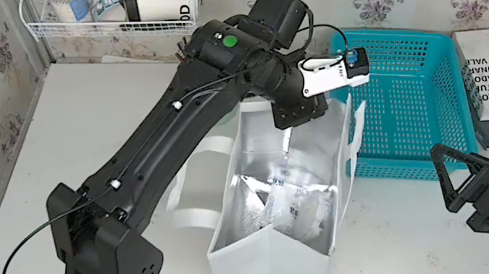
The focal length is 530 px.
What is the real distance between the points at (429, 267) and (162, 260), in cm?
52.8
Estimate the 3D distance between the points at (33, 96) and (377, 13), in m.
0.803
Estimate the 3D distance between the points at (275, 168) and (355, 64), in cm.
36.6
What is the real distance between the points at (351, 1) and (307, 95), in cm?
52.7
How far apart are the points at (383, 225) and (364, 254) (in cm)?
7.4
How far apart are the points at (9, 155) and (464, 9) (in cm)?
103.6
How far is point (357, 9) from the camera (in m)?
1.181
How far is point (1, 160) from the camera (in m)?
1.092
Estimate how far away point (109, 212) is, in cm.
48.6
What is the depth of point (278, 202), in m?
0.945
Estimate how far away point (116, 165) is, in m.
0.512
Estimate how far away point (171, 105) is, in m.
0.534
